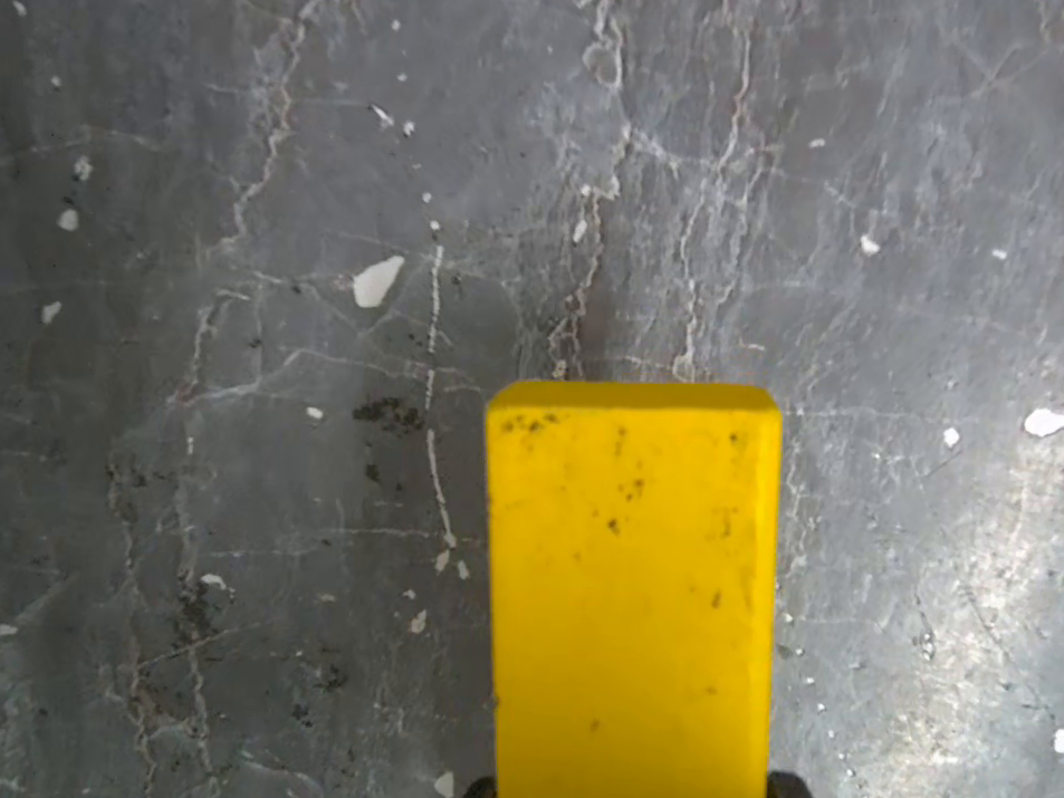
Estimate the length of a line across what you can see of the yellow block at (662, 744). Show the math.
True span ~ 2.7 cm
Edges: (497, 744), (766, 744)
Span in the image = 766 - 497 = 269 px
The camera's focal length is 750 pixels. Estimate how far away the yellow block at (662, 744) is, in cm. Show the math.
Depth = focal length * true span / span in the image = 750 * 2.7 / 269 = 7.5 cm
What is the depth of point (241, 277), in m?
0.112
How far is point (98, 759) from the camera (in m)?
0.121
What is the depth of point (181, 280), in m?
0.112
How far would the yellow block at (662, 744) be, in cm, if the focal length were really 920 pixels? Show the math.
Depth = focal length * true span / span in the image = 920 * 2.7 / 269 = 9.2 cm
